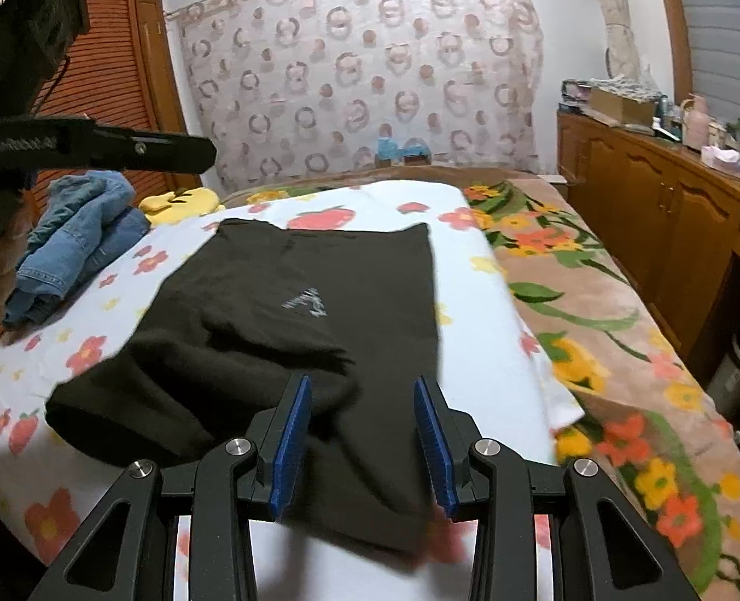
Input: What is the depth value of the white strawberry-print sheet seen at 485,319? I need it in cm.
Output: Looks like 20.2 centimetres.
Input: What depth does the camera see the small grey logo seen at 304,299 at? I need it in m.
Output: The small grey logo seen at 304,299 sits about 0.230 metres away.
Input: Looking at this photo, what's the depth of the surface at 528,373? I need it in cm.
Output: Depth: 16.3 centimetres.
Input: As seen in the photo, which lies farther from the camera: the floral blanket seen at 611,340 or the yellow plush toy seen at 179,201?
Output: The yellow plush toy sits farther back.
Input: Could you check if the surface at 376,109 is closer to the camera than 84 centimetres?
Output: nope
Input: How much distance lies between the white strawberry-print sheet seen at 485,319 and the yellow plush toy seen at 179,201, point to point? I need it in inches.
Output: Somewhere around 49.9 inches.
